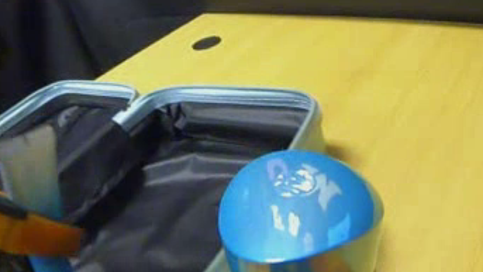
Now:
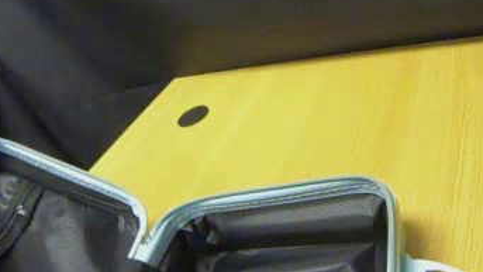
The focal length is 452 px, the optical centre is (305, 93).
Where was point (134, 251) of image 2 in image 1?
[115, 117]
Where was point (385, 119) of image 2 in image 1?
[351, 69]
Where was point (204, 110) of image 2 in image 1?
[216, 40]
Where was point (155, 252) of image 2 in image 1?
[130, 119]
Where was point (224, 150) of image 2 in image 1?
[220, 71]
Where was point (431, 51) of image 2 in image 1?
[418, 25]
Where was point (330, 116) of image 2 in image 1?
[309, 59]
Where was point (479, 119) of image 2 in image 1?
[427, 83]
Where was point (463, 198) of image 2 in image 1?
[380, 137]
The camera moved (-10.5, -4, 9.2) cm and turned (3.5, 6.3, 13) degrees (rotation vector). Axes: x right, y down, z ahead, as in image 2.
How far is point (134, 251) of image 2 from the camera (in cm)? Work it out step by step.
Same point in image 1: (115, 117)
Lens distortion: too large to triangulate
Depth ≈ 34.7 cm
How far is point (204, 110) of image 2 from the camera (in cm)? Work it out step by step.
Same point in image 1: (216, 40)
Lens distortion: too large to triangulate
Depth ≈ 66.6 cm
